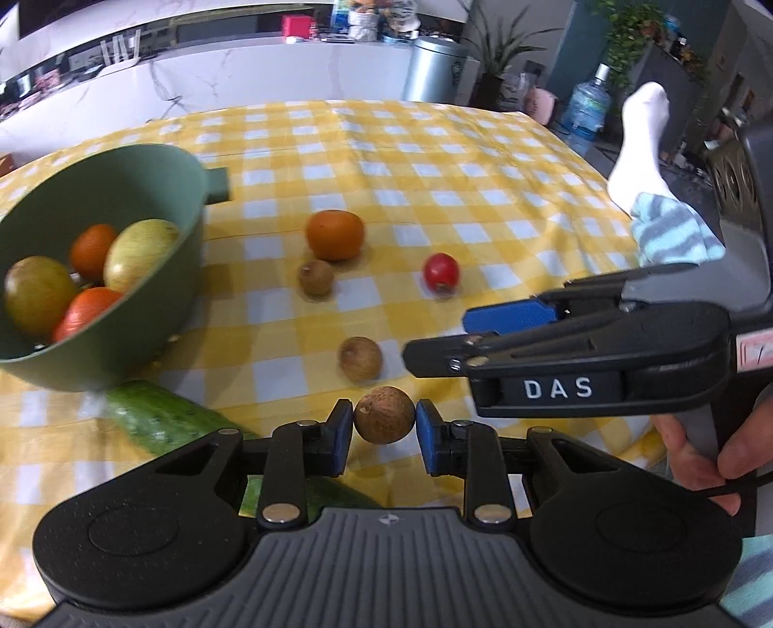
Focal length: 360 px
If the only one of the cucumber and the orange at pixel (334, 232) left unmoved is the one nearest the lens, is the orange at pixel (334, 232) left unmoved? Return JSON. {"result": "no"}
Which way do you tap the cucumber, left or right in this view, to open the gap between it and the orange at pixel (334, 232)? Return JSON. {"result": "left"}
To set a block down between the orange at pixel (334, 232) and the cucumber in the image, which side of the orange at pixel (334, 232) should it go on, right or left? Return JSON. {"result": "left"}
